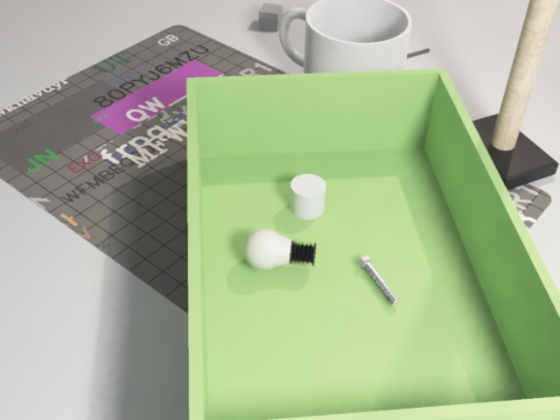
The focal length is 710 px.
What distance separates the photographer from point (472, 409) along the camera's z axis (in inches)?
13.02

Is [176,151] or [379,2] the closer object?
[176,151]

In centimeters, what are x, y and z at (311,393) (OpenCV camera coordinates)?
(1.8, 10.8, 41.9)

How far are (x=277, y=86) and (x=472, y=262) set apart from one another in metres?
0.195

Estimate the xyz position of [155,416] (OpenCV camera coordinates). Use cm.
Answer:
(-7.2, 11.9, 41.0)

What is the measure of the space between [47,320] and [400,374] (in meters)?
0.227

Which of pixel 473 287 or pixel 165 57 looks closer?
pixel 473 287

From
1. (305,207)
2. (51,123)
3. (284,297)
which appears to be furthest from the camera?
(51,123)

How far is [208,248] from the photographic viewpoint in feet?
1.658

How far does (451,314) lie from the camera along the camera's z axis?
0.465 metres

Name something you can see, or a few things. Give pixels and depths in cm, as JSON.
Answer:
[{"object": "bolt", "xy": [377, 279], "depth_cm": 47.7}, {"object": "bulb", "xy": [276, 250], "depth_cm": 47.4}]

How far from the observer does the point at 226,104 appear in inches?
21.60

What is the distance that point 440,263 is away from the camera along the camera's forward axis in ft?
1.635

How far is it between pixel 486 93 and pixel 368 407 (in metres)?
0.368

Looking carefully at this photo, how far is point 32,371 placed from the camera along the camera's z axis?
430 millimetres

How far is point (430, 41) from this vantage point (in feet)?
2.418

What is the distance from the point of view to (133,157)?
1.919ft

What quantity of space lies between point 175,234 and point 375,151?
18.4 centimetres
